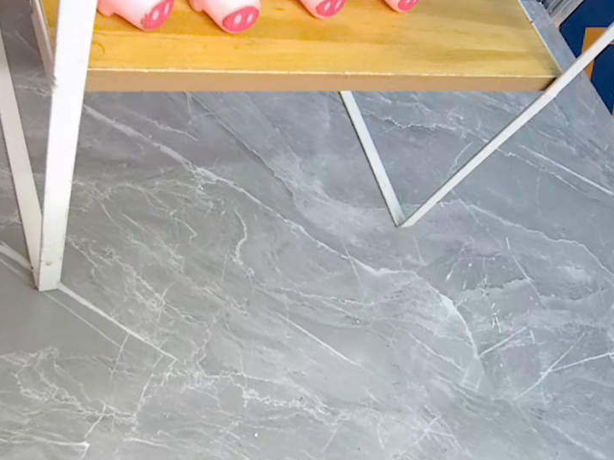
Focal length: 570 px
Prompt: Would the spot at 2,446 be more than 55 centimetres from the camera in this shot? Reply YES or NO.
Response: NO

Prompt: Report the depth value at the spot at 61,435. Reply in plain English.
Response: The camera sees the spot at 61,435 at a depth of 28.9 centimetres.

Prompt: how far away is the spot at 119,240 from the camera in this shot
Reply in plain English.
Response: The camera sees the spot at 119,240 at a depth of 36.1 centimetres.

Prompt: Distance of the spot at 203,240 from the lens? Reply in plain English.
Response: The estimated depth of the spot at 203,240 from the camera is 38.9 centimetres.

